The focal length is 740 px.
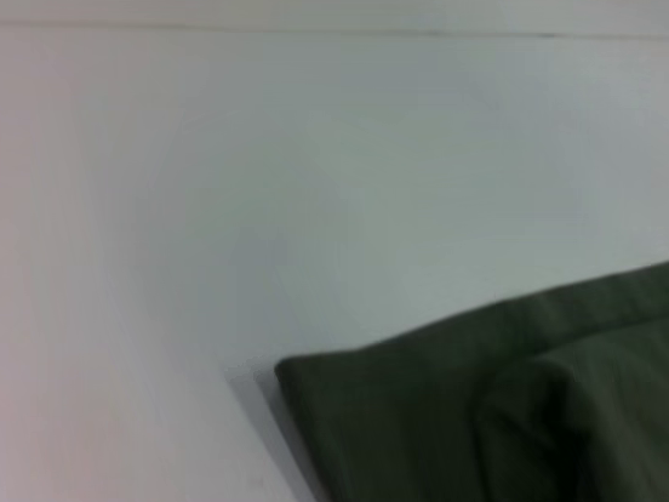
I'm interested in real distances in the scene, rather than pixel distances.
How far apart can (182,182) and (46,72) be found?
78mm

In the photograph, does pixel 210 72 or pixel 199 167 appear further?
pixel 210 72

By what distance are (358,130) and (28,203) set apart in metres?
0.166

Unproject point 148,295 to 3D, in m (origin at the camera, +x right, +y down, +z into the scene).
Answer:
(-0.065, 0.016, 0.259)

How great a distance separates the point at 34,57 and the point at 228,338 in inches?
6.20

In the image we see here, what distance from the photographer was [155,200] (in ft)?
0.950

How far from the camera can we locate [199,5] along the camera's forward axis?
394mm

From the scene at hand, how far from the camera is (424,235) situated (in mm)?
336

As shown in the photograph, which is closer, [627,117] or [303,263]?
[303,263]

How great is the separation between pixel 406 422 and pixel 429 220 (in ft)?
0.374

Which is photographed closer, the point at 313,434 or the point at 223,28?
the point at 313,434

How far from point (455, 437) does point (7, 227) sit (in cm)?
17.2

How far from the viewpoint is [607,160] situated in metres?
0.441

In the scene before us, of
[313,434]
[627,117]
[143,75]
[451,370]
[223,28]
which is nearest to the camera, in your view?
[313,434]

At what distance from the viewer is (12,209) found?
0.262m

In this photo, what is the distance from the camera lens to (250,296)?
27.5 centimetres

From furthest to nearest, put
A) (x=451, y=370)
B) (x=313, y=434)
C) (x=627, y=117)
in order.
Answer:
1. (x=627, y=117)
2. (x=451, y=370)
3. (x=313, y=434)

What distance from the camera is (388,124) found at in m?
0.385

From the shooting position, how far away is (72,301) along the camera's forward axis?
0.806 ft

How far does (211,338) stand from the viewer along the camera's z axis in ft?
0.842

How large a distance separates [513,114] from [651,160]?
0.096m

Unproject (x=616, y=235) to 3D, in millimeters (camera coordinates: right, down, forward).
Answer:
(148, -8, 391)

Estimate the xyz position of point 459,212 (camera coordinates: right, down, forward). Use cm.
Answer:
(6.0, -1.8, 35.6)
